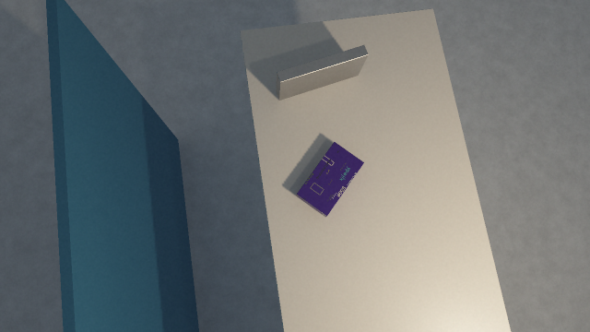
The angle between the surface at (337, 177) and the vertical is 90 degrees.
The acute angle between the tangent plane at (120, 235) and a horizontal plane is 90 degrees.
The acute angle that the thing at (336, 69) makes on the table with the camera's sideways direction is 20 degrees.
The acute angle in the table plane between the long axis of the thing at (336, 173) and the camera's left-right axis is 55 degrees.
